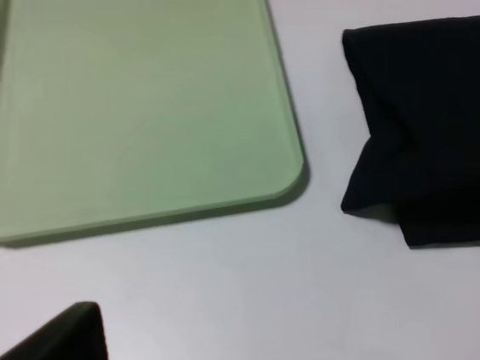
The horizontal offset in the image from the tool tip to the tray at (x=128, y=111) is 130 mm left.
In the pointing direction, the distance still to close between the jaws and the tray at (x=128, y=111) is 345 mm.
